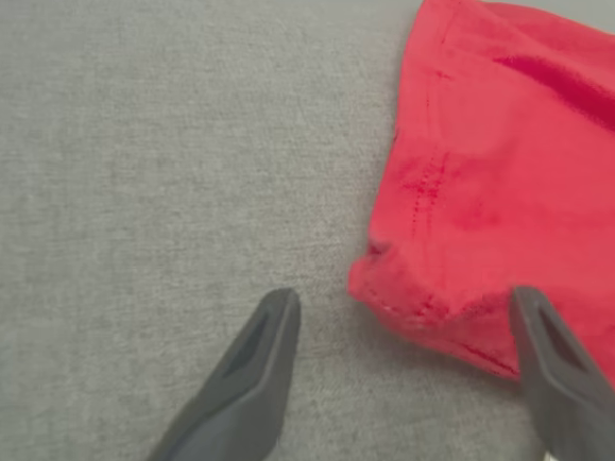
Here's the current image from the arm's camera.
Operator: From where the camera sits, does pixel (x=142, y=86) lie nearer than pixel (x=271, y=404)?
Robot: no
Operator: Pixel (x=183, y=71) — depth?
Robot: 18.6 centimeters
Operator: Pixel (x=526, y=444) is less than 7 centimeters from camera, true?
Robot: no
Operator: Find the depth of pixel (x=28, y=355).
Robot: 11.2 centimeters
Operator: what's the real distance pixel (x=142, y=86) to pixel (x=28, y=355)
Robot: 9.5 centimeters
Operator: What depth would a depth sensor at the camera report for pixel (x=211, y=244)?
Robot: 13.5 centimeters
